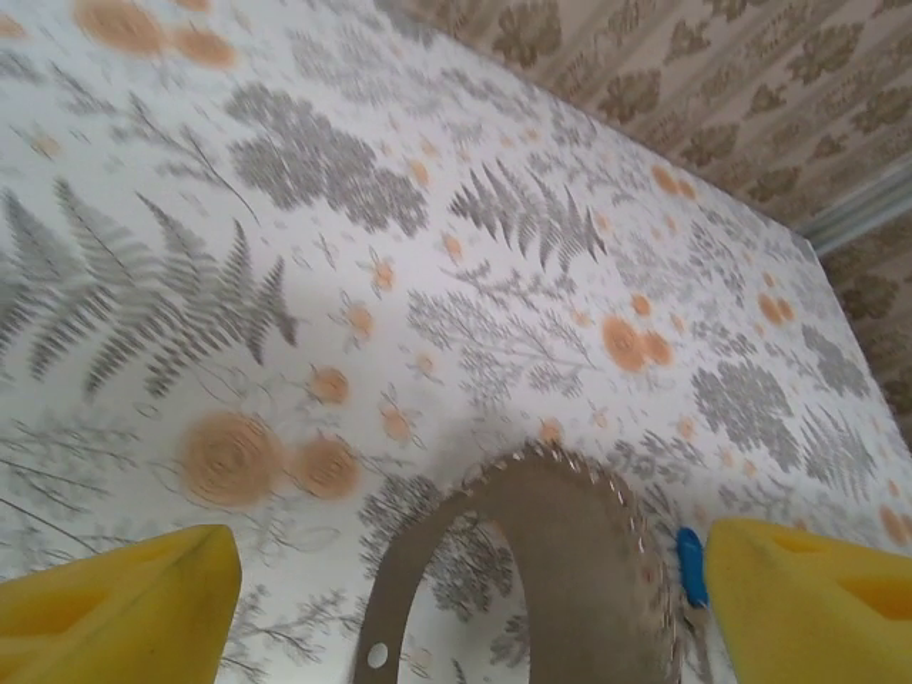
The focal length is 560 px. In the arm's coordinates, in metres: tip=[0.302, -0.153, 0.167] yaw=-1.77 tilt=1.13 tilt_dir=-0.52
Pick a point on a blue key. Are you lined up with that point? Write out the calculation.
Blue key: at (691, 566)
Spot straight below the gripper: (237, 632)
Gap right in the picture ≈ 0.267 m
Gap up in the picture ≈ 0.049 m
Picture right, in the arm's axes = (cos(yaw), sin(yaw)) = (cos(-1.77), sin(-1.77)) = (-0.198, -0.980)
Picture up, in the arm's axes = (-sin(yaw), cos(yaw)) = (0.980, -0.198)
Move = gap right * picture right + gap up * picture up = 0.267 * (-0.198, -0.980) + 0.049 * (0.980, -0.198) = (-0.005, -0.271) m
Target = tip + move = (0.302, -0.153) + (-0.005, -0.271) = (0.297, -0.424) m
Length of the move = sqrt((-0.005)^2 + (-0.271)^2) = 0.271 m
Lined up (within 0.02 m)? 0.271 >= 0.02, so no
